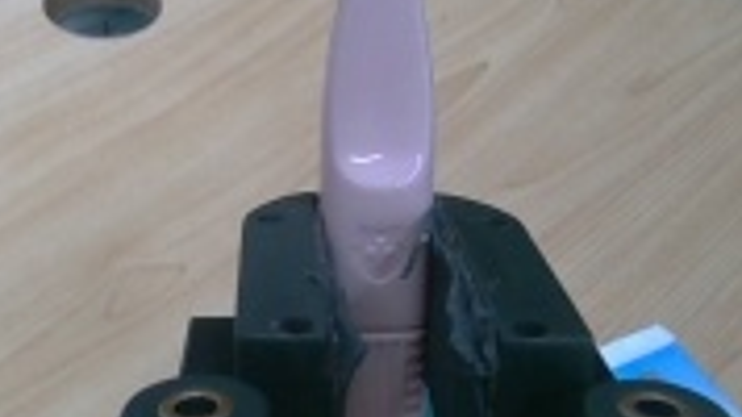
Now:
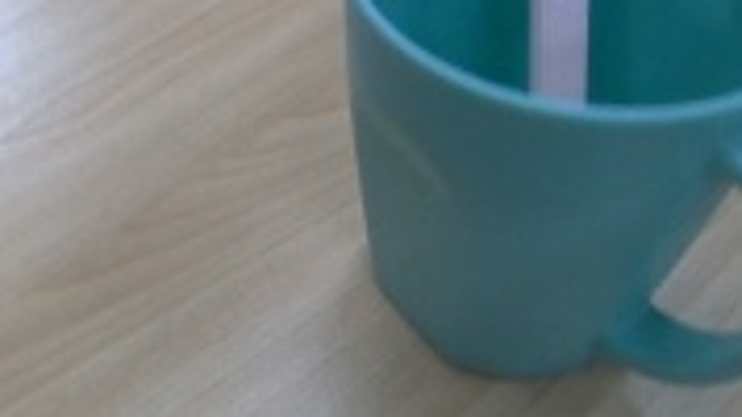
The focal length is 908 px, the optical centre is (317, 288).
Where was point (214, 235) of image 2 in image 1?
out of view
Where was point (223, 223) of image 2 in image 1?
out of view
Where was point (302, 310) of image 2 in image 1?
out of view
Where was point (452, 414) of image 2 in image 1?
out of view
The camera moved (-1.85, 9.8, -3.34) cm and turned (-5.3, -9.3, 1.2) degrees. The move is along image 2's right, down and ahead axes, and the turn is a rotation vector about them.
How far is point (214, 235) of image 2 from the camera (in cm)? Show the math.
In image 1: out of view, so can't triangulate
Depth ≈ 25.6 cm
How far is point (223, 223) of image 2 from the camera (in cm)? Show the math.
In image 1: out of view, so can't triangulate
Depth ≈ 25.8 cm
